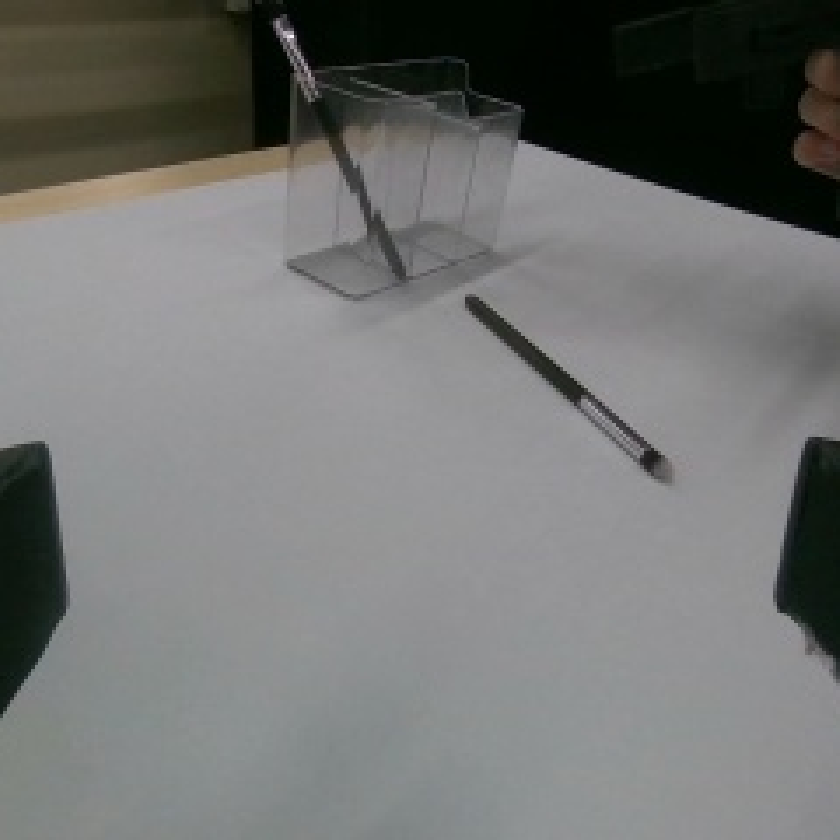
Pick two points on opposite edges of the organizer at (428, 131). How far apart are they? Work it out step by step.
Real size ≈ 12.2 cm
Edge pixels: (404, 64), (404, 281)
Size in the image = 281 - 64 = 217 px
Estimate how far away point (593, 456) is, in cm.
30.4
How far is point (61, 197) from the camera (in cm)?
53.1
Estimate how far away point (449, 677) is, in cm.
21.2
